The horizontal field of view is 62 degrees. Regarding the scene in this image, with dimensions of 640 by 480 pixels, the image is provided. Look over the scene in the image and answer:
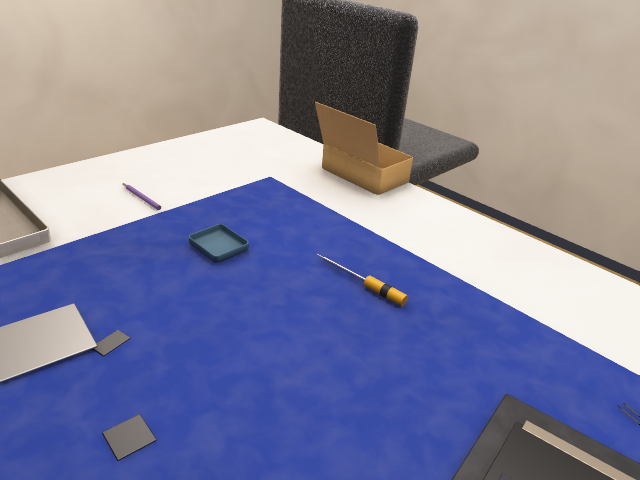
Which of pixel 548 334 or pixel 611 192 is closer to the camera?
pixel 548 334

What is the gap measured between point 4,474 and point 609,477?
713 mm

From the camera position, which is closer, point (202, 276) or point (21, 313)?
point (21, 313)

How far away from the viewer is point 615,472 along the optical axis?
0.66 metres

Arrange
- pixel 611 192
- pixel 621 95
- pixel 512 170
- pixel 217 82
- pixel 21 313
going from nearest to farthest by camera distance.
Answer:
pixel 21 313 < pixel 621 95 < pixel 611 192 < pixel 512 170 < pixel 217 82

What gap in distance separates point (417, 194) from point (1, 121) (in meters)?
1.99

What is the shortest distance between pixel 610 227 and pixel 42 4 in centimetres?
272.0

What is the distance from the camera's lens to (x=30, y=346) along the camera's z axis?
30.65 inches

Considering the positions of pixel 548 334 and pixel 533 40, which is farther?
pixel 533 40

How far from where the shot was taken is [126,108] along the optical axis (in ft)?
9.01

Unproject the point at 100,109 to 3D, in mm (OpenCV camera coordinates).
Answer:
(-1086, -646, 2653)

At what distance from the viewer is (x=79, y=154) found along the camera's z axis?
2674 millimetres

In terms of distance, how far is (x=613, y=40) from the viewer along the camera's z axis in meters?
2.25

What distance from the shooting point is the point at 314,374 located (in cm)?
77.8

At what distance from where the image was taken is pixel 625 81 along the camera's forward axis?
7.431ft

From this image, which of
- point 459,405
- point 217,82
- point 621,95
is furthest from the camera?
point 217,82

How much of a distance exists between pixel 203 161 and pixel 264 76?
2.05 metres

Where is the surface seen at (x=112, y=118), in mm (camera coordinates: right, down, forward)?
(-1051, -616, 2716)

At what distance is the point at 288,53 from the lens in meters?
1.94

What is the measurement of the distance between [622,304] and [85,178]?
118.1cm

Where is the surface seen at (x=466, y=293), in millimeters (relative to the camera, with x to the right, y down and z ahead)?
(266, 97, 972)

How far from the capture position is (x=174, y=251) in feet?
3.35

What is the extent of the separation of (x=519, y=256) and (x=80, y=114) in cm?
225.5
